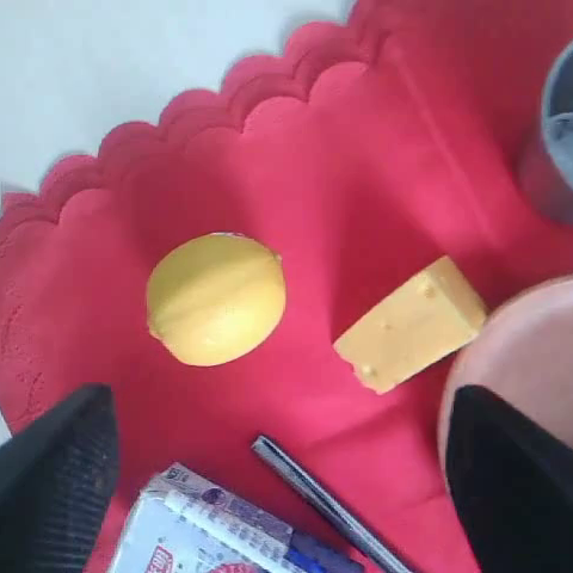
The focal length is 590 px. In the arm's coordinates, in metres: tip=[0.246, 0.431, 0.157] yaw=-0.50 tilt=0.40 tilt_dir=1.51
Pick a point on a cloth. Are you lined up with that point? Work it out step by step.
Cloth: at (358, 152)
Where the gripper would land: (338, 335)
Offset right in the image ≈ 0.008 m
Offset up in the image ≈ 0.092 m
Image right, in the arm's axes = (cos(yaw), sin(yaw)) = (cos(-0.50), sin(-0.50)) = (0.878, -0.479)
Image up, in the arm's axes = (-sin(yaw), cos(yaw)) = (0.479, 0.878)
Move = offset right · image right + offset up · image up = 0.008 · (0.878, -0.479) + 0.092 · (0.479, 0.878) = (0.051, 0.077) m
Goal = tip + move = (0.246, 0.431) + (0.051, 0.077) = (0.297, 0.508) m
Distance to move = √(0.051² + 0.077²) = 0.092 m
Lined up (within 0.02 m)? 0.092 ≥ 0.02, so no
